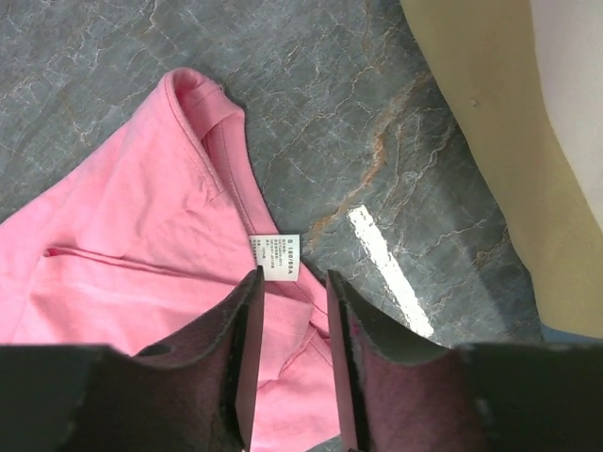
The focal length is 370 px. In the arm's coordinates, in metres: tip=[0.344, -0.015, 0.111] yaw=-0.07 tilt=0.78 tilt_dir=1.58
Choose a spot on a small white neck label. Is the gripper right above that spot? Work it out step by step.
Small white neck label: at (275, 251)
Going straight down, the gripper lands at: (307, 245)
Gap right in the picture ~ -0.020 m
Gap up in the picture ~ -0.004 m
Picture right, in the arm's axes = (cos(yaw), sin(yaw)) = (cos(-0.07), sin(-0.07)) = (0.998, -0.070)
Picture up, in the arm's axes = (-sin(yaw), cos(yaw)) = (0.070, 0.998)
Move = gap right * picture right + gap up * picture up = -0.020 * (0.998, -0.070) + (-0.004) * (0.070, 0.998) = (-0.020, -0.003) m
New position = tip + move = (0.344, -0.015) + (-0.020, -0.003) = (0.324, -0.018) m
Distance to move = sqrt((-0.020)**2 + (-0.003)**2) = 0.02022 m
Lined up (within 0.02 m)? 0.02022 >= 0.02, so no
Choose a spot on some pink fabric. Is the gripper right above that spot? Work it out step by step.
Pink fabric: at (135, 245)
Going straight down, the gripper lands at: (307, 245)
Gap right in the picture ~ -0.110 m
Gap up in the picture ~ 0.001 m
Picture right, in the arm's axes = (cos(yaw), sin(yaw)) = (cos(-0.07), sin(-0.07)) = (0.998, -0.070)
Picture up, in the arm's axes = (-sin(yaw), cos(yaw)) = (0.070, 0.998)
Move = gap right * picture right + gap up * picture up = -0.110 * (0.998, -0.070) + 0.001 * (0.070, 0.998) = (-0.110, 0.009) m
New position = tip + move = (0.344, -0.015) + (-0.110, 0.009) = (0.234, -0.006) m
Distance to move = sqrt((-0.110)**2 + 0.009**2) = 0.110 m
Lined up (within 0.02 m)? 0.110 >= 0.02, so no
